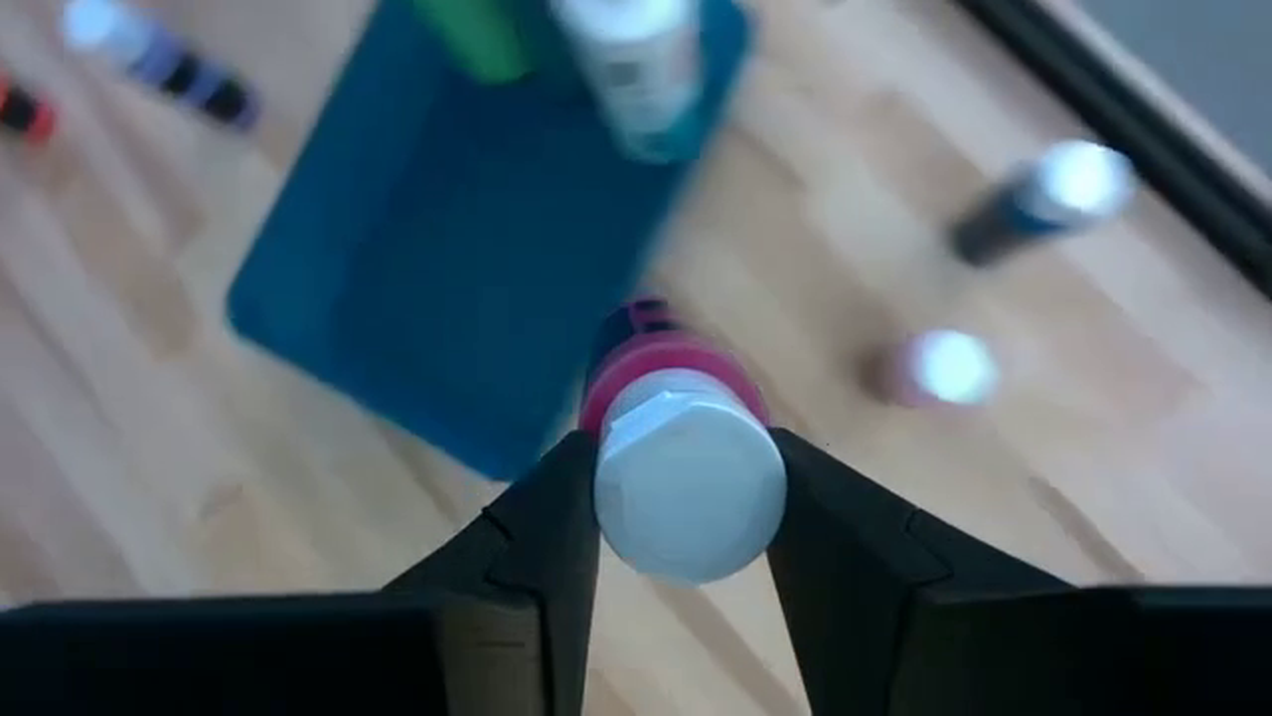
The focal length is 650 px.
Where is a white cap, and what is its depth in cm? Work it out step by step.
Location: (690, 470)
Edges: (597, 468), (785, 487)
Apparent span = √((785 − 597)² + (487 − 468)²) = 189 px
True span ≈ 2.7 cm
Distance = focal length × true span / apparent span = 650 × 2.7 / 189 = 9.3 cm
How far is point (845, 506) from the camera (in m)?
0.076
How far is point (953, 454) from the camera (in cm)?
33.8
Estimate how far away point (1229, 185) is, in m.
0.310
